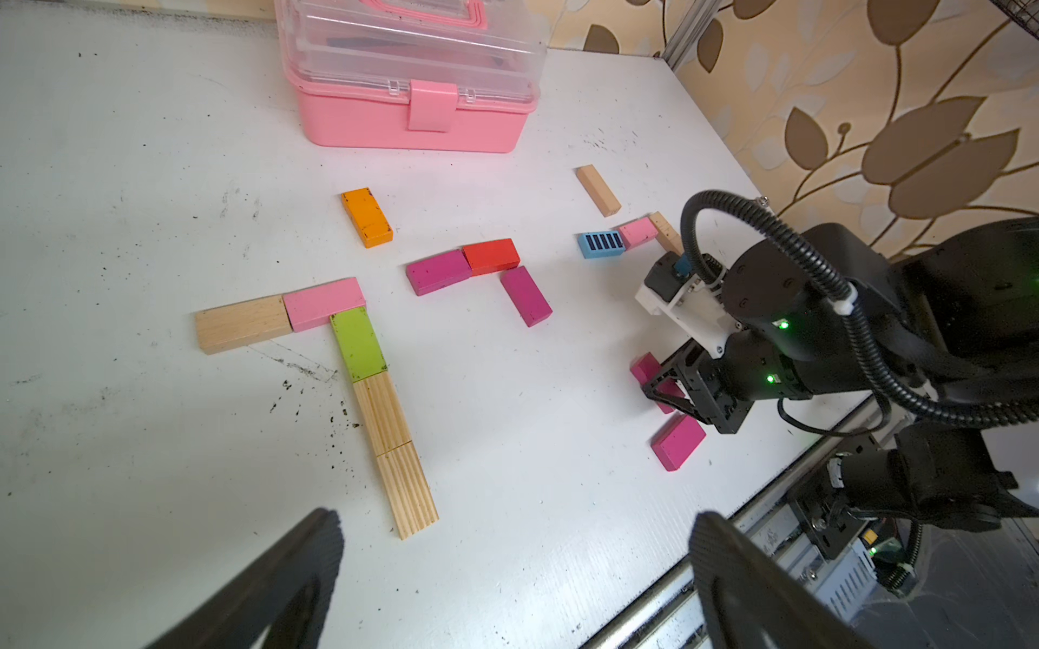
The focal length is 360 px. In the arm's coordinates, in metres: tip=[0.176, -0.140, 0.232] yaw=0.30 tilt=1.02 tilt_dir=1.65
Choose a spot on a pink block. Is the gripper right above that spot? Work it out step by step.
Pink block: pixel (315, 303)
Where the gripper would land: (421, 535)
Offset right in the picture ≈ -0.110 m
Offset up in the picture ≈ 0.163 m
Picture right, in the arm's axes = (cos(yaw), sin(yaw)) = (cos(0.30), sin(0.30)) = (0.955, 0.296)
Picture up, in the arm's axes = (-sin(yaw), cos(yaw)) = (-0.296, 0.955)
Move = offset right * picture right + offset up * picture up = -0.110 * (0.955, 0.296) + 0.163 * (-0.296, 0.955) = (-0.153, 0.123) m
Target = tip + move = (0.176, -0.140) + (-0.153, 0.123) = (0.023, -0.017) m
Distance to move = sqrt((-0.153)^2 + 0.123^2) = 0.196 m
Lined up (within 0.02 m)? 0.196 >= 0.02, so no
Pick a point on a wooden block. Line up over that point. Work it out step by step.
Wooden block: pixel (236, 325)
Where the gripper would land: (421, 535)
Offset right in the picture ≈ -0.159 m
Offset up in the picture ≈ 0.134 m
Picture right, in the arm's axes = (cos(yaw), sin(yaw)) = (cos(0.30), sin(0.30)) = (0.955, 0.296)
Picture up, in the arm's axes = (-sin(yaw), cos(yaw)) = (-0.296, 0.955)
Move = offset right * picture right + offset up * picture up = -0.159 * (0.955, 0.296) + 0.134 * (-0.296, 0.955) = (-0.192, 0.081) m
Target = tip + move = (0.176, -0.140) + (-0.192, 0.081) = (-0.016, -0.059) m
Distance to move = sqrt((-0.192)^2 + 0.081^2) = 0.208 m
Lined up before the move (within 0.02 m)? 0.208 >= 0.02, so no
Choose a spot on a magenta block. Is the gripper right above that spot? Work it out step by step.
Magenta block: pixel (445, 269)
Where the gripper would land: (421, 535)
Offset right in the picture ≈ -0.005 m (measured parallel to the ground, though from here the point appears right of the landing spot)
Offset up in the picture ≈ 0.220 m
Picture right, in the arm's axes = (cos(yaw), sin(yaw)) = (cos(0.30), sin(0.30)) = (0.955, 0.296)
Picture up, in the arm's axes = (-sin(yaw), cos(yaw)) = (-0.296, 0.955)
Move = offset right * picture right + offset up * picture up = -0.005 * (0.955, 0.296) + 0.220 * (-0.296, 0.955) = (-0.070, 0.209) m
Target = tip + move = (0.176, -0.140) + (-0.070, 0.209) = (0.106, 0.069) m
Distance to move = sqrt((-0.070)^2 + 0.209^2) = 0.220 m
Lined up (within 0.02 m)? 0.220 >= 0.02, so no
